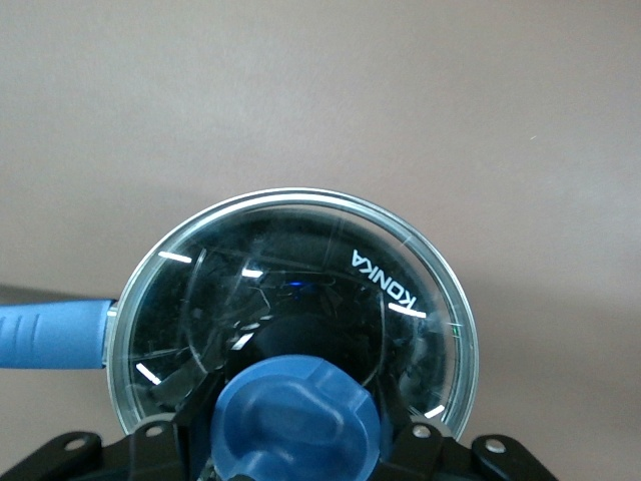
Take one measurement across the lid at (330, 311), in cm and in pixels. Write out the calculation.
Real size ≈ 16.5 cm
Opposite edges: (118, 309), (470, 313)
Apparent size = √((470 - 118)² + (313 - 309)²) = 352 px
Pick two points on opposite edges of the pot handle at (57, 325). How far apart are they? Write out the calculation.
Real size ≈ 3.4 cm
Opposite edges: (57, 302), (57, 368)
Apparent size = 368 - 302 = 66 px
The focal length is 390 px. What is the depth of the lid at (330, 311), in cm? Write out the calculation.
Depth = focal length × real size / apparent size = 390 × 16.5 / 352 = 18.3 cm
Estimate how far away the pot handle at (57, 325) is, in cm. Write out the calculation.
Depth = focal length × real size / apparent size = 390 × 3.4 / 66 = 20.1 cm
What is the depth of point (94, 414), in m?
0.291
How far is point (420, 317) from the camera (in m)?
0.187
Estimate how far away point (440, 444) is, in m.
0.107
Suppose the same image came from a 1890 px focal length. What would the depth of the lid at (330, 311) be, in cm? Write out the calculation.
Depth = focal length × real size / apparent size = 1890 × 16.5 / 352 = 88.6 cm
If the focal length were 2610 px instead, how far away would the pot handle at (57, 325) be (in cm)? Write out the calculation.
Depth = focal length × real size / apparent size = 2610 × 3.4 / 66 = 134.5 cm
